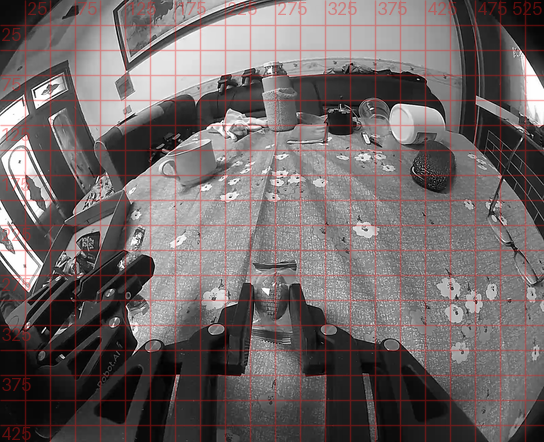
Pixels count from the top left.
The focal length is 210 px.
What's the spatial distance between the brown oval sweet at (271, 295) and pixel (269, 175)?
23.4 centimetres
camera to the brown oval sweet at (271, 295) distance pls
11.2 centimetres
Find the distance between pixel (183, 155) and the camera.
30.9 centimetres
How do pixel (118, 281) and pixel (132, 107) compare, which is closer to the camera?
Pixel (118, 281)
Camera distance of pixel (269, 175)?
31.0 centimetres
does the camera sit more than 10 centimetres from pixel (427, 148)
Yes
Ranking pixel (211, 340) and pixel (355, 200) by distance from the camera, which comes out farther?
Pixel (355, 200)
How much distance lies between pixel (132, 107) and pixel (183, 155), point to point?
245.9 centimetres
